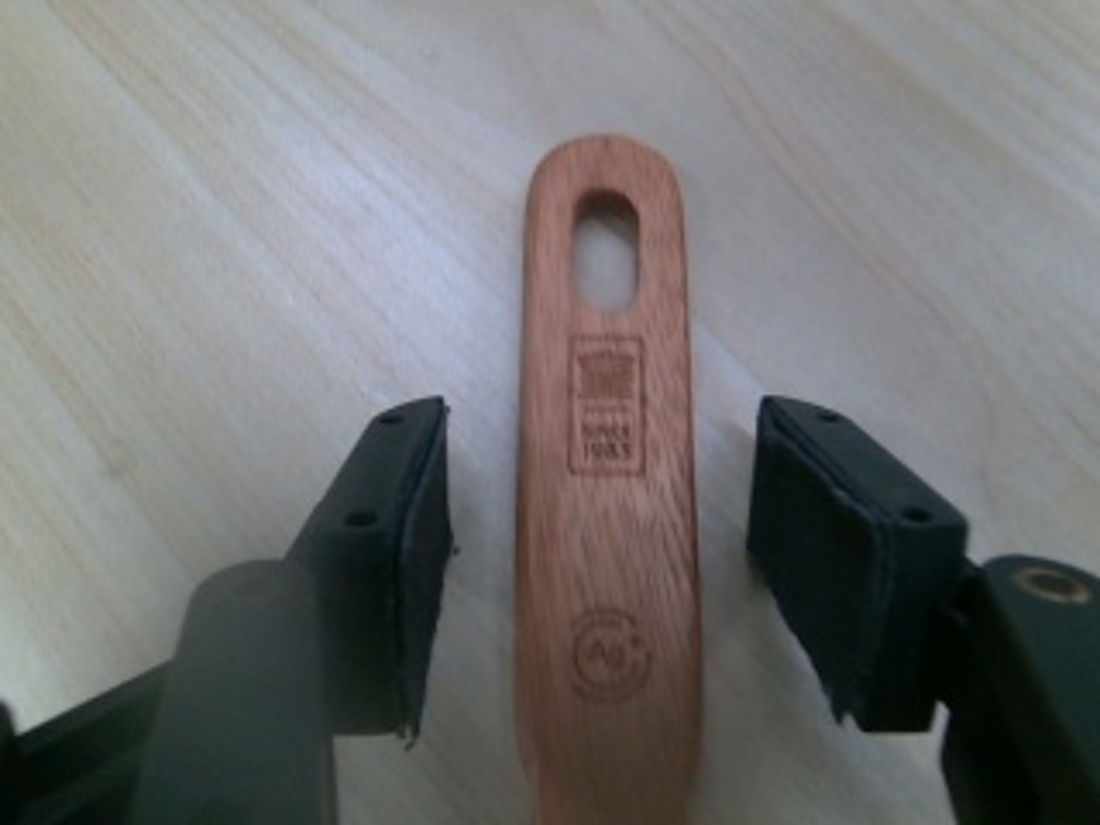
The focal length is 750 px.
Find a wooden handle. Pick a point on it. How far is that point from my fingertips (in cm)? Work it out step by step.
Where the fingertips would meet: at (594, 455), depth ~ 11.2 cm
Wooden handle: at (606, 465), depth ~ 10.4 cm
Forward = object depth - fingertip depth = 10.4 - 11.2 = -0.8 cm
Right of the fingertips ~ 0.1 cm
Down from the fingertips ~ 0.1 cm
Distance = sqrt(forward**2 + right**2 + down**2) = sqrt((-0.8)**2 + 0.1**2 + 0.1**2) = 0.8 cm
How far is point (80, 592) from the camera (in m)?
0.11
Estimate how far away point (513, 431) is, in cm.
11.4
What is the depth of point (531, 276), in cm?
11.3
